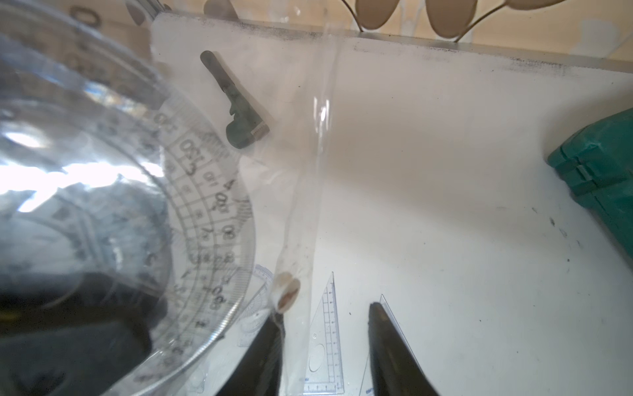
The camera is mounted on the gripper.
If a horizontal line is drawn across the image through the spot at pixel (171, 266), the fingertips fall below it.
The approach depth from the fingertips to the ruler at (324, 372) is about 3.0 inches.
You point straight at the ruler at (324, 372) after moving 0.1 inches to the right and 7.5 inches down.
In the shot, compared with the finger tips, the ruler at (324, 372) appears lower.
